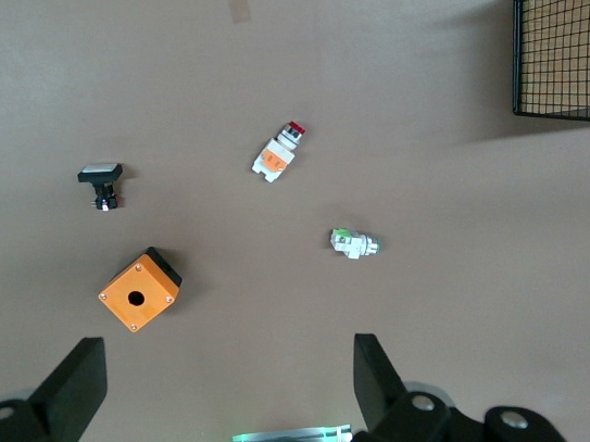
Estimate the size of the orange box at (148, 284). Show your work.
Actual span ~ 9.6 cm
Endpoints: (116, 315), (169, 266)
Span in pixels = sqrt((169 - 116)**2 + (315 - 266)**2) = 72 px
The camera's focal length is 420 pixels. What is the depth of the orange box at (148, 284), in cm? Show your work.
Depth = focal length * actual span / span in pixels = 420 * 9.6 / 72 = 56.0 cm
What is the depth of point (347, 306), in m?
0.633
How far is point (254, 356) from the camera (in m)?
0.652
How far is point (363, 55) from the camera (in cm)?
55.2
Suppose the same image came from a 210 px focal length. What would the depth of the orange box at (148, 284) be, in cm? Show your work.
Depth = focal length * actual span / span in pixels = 210 * 9.6 / 72 = 28.0 cm
